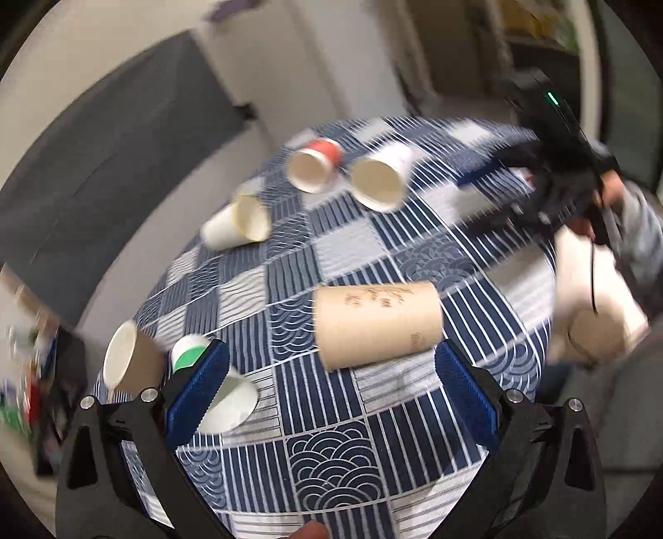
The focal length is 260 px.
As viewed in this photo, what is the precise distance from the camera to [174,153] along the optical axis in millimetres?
784

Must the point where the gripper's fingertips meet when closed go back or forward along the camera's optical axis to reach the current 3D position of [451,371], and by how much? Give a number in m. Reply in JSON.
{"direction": "back", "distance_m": 0.039}

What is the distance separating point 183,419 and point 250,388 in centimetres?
18.3

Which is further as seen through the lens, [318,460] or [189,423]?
[318,460]

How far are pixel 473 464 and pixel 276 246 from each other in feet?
1.119

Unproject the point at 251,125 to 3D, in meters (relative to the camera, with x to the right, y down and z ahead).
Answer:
(-0.368, -0.675, 1.014)

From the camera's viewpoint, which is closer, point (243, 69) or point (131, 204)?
point (131, 204)

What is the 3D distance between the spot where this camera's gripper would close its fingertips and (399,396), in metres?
0.098

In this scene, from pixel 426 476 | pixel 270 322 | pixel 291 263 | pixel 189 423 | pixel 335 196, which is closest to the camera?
pixel 189 423

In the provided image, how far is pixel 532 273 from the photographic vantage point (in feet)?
0.626

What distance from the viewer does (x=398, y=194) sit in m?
0.301

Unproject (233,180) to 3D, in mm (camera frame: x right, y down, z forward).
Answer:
(-437, -399, 1036)

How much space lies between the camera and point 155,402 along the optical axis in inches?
2.27

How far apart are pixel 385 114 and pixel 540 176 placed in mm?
976

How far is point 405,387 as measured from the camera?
0.596ft

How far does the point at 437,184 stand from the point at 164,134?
3.190 feet

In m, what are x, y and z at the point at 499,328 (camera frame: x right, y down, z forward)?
(0.142, 0.049, 0.178)

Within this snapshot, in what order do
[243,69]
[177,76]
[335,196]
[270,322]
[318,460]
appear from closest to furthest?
1. [318,460]
2. [270,322]
3. [335,196]
4. [177,76]
5. [243,69]

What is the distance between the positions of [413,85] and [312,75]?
2033 mm

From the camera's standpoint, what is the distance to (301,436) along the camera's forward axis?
18.3 centimetres

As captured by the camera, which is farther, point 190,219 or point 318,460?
point 190,219

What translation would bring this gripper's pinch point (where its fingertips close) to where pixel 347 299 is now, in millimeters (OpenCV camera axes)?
(13, -13, 57)

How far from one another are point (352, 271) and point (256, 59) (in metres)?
0.997

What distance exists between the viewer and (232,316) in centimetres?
30.0

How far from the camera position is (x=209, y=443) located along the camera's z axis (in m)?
0.198

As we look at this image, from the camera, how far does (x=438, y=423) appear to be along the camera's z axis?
15.3cm

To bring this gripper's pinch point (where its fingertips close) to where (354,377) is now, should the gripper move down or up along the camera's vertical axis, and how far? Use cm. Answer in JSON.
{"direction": "down", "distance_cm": 5.6}
